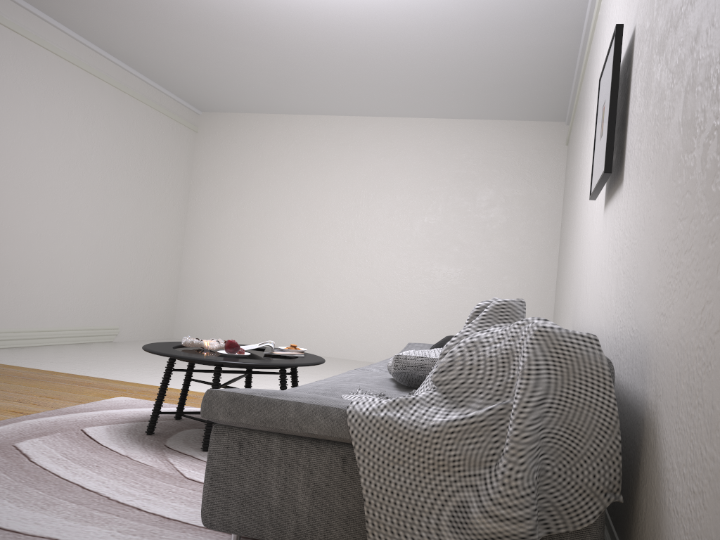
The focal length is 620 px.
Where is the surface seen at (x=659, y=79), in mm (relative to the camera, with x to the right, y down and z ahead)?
(764, -533, 1732)

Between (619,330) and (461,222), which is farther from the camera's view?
(461,222)

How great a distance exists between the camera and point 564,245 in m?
6.37

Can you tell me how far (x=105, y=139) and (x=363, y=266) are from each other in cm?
340

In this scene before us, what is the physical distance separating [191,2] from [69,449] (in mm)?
4131

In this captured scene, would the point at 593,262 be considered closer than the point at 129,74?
Yes

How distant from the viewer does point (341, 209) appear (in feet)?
27.1

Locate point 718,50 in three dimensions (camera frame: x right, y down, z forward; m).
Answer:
(0.62, -0.41, 1.15)

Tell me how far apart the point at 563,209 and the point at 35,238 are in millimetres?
5669

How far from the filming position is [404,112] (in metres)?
7.96

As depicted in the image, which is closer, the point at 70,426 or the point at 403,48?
the point at 70,426

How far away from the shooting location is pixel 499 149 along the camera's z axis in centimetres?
785

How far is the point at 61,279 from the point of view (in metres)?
6.52

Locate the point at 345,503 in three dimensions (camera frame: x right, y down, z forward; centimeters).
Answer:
(-10, 62, 165)

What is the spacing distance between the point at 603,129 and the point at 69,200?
5.81 metres

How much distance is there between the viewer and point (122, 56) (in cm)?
691

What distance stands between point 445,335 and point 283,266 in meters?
2.36

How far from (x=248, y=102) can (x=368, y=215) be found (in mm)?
2154

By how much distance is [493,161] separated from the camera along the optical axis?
25.8 ft

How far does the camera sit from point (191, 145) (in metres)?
8.73

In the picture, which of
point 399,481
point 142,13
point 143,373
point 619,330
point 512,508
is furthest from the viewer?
point 142,13

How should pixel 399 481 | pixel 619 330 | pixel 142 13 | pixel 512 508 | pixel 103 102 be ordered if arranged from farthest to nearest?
pixel 103 102
pixel 142 13
pixel 619 330
pixel 399 481
pixel 512 508

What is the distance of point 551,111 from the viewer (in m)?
7.35
